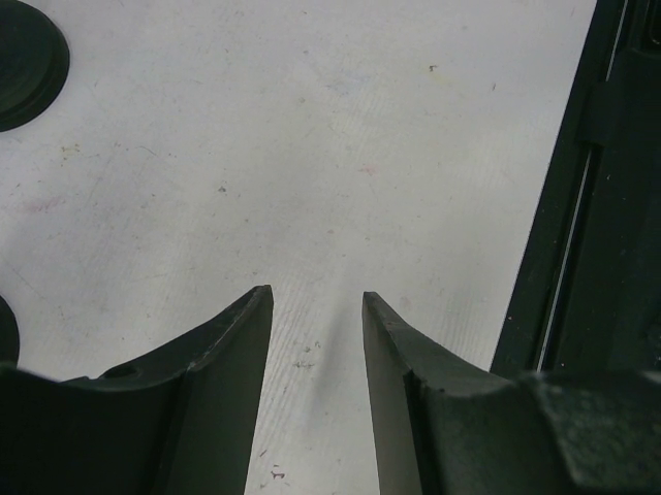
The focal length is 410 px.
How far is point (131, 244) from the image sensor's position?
0.973ft

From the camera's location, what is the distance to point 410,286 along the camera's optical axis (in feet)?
0.932

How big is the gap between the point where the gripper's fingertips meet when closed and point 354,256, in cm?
14.3

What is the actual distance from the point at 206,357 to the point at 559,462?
0.069 meters

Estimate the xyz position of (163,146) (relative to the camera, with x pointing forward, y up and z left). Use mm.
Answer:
(313, 81, 127)

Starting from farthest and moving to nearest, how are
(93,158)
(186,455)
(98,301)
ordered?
(93,158), (98,301), (186,455)

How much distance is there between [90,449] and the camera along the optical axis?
0.154 ft

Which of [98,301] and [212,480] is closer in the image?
[212,480]

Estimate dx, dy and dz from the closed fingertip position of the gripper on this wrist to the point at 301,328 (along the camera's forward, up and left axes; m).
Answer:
(0.131, -0.036, 0.014)

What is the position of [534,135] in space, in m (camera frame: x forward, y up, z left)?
(0.306, 0.089, -0.157)

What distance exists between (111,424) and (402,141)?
0.956 ft

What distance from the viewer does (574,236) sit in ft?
0.959

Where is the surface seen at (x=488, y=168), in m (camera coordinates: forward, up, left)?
(0.301, 0.062, -0.119)

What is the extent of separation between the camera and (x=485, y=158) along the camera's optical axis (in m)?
0.303

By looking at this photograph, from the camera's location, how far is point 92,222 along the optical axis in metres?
0.301

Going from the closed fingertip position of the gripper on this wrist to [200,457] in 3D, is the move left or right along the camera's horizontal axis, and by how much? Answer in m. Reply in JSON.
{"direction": "left", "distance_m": 0.019}

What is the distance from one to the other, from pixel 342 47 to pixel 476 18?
11.3cm

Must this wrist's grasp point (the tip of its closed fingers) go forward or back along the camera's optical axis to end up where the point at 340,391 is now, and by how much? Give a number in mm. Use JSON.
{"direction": "forward", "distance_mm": 121}

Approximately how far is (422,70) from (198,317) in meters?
0.254

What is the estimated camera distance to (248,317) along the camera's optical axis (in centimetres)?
11.3

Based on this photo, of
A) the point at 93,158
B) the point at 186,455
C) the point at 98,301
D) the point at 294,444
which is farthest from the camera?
the point at 93,158

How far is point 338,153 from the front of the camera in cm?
30.7

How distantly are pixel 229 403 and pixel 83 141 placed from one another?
30.4 centimetres

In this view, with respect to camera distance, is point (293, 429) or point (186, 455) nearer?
point (186, 455)

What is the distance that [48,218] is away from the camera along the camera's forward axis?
0.994 ft

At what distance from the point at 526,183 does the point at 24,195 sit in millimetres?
379

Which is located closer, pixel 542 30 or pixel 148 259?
pixel 148 259
